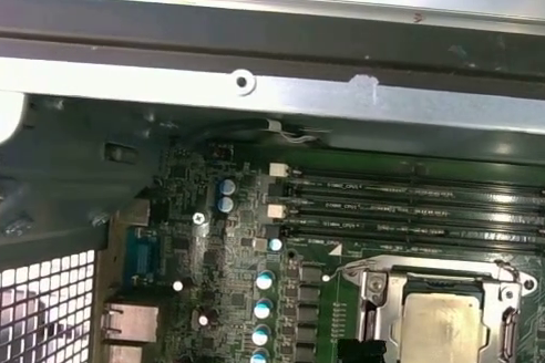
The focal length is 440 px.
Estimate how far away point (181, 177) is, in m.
0.231
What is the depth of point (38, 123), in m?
0.107
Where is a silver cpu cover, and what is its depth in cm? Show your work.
Pixel: (445, 315)
Endpoints: (359, 324), (516, 333)
Span in pixels = sqrt((516 - 359)^2 + (333 - 324)^2) = 157 px
Real span: about 8.1 cm
Distance from the camera = focal length * real span / span in pixels = 440 * 8.1 / 157 = 22.7 cm
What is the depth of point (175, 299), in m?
0.228
